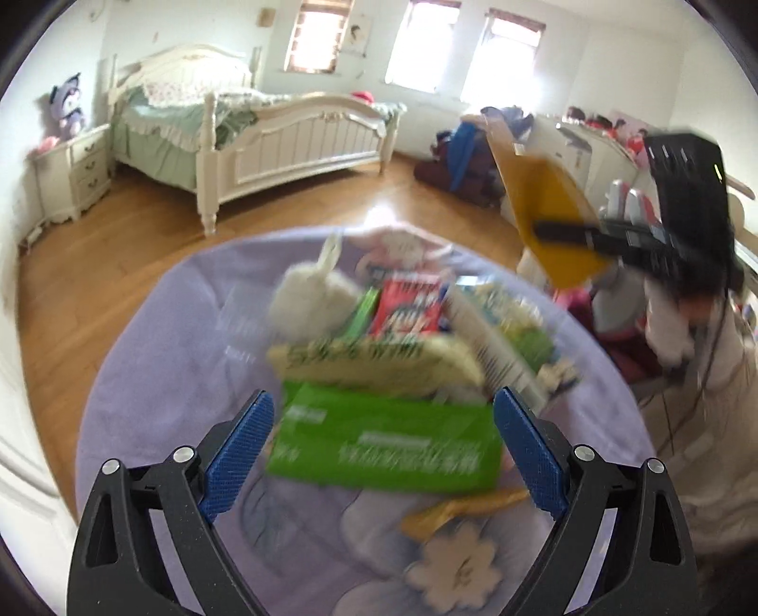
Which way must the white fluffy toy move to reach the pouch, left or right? right
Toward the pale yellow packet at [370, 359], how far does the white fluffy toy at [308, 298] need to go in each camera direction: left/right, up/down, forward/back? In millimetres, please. 47 right, 38 down and 44 back
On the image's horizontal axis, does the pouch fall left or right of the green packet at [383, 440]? right
